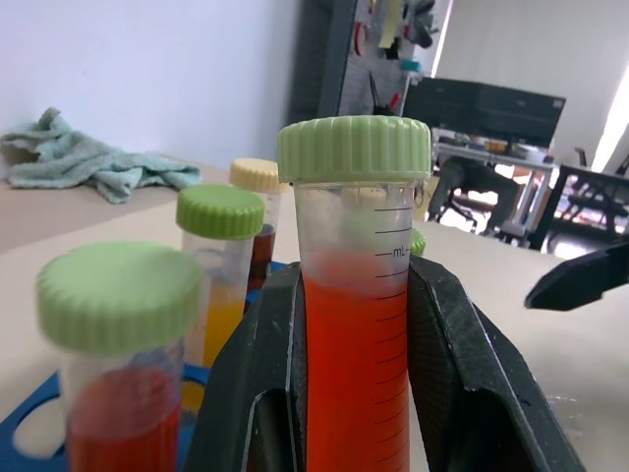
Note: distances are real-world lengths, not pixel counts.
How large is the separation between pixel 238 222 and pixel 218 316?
0.045 m

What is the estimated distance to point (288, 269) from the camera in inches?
3.55

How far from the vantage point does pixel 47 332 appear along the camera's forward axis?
0.086 meters

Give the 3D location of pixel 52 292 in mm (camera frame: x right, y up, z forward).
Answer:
(-57, -12, 83)

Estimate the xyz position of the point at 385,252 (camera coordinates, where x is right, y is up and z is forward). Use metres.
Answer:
(0.015, -0.003, 0.080)

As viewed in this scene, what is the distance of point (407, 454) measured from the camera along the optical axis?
97mm

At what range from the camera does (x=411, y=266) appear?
86 mm

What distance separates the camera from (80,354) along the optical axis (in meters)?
0.086

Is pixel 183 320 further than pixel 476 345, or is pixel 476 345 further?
pixel 183 320

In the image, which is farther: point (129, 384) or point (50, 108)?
point (50, 108)

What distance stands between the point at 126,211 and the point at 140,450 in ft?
1.310

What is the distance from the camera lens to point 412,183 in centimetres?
8.1

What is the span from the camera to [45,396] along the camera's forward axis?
0.465 ft

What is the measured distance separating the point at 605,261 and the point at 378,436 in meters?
0.198

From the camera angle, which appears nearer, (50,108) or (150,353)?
(150,353)

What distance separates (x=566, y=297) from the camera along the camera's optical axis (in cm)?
21.7

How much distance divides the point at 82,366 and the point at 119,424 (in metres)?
0.020

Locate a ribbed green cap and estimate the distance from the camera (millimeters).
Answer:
(355, 150), 74 millimeters
